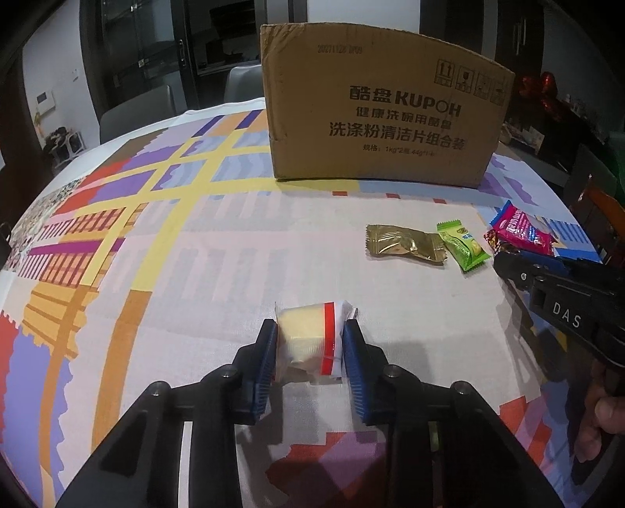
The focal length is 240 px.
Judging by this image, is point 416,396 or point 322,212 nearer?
point 416,396

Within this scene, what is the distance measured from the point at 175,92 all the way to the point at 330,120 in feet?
5.420

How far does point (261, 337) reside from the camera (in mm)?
102

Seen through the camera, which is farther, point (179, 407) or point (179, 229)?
point (179, 229)

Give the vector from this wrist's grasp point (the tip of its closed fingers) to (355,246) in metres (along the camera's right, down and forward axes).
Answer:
(0.032, -0.048, 0.037)

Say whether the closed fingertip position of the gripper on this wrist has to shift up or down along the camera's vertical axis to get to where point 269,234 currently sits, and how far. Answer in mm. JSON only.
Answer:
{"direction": "up", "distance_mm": 58}

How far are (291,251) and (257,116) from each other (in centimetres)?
37.2

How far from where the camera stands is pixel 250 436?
0.304 feet

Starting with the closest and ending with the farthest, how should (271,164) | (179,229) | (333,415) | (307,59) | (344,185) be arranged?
(333,415) → (307,59) → (179,229) → (344,185) → (271,164)

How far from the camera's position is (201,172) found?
25.0 cm

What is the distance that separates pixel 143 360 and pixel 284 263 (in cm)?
11.5

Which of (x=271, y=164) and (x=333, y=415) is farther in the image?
(x=271, y=164)

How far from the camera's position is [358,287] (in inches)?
5.74

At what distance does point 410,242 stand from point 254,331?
0.383 ft

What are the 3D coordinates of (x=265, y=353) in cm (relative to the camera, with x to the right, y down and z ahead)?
(-1.8, 3.5, 9.1)

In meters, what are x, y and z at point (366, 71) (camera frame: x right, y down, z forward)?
(0.043, -0.147, 0.134)

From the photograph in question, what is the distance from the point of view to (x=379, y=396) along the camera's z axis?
6.8 centimetres

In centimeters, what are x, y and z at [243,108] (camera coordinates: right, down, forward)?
(-15.5, -36.6, 45.9)

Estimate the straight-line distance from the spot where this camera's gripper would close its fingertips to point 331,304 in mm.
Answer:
20

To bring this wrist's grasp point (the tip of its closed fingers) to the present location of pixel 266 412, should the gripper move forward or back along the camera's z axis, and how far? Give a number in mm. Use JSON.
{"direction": "back", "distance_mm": 29}

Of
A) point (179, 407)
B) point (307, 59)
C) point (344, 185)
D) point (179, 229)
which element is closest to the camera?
point (179, 407)

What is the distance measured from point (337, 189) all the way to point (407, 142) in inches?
3.16

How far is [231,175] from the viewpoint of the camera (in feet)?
0.784

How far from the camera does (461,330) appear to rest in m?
0.123

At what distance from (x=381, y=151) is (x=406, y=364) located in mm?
176

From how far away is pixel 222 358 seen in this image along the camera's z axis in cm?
11.9

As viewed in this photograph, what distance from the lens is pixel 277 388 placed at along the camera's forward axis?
10.9cm
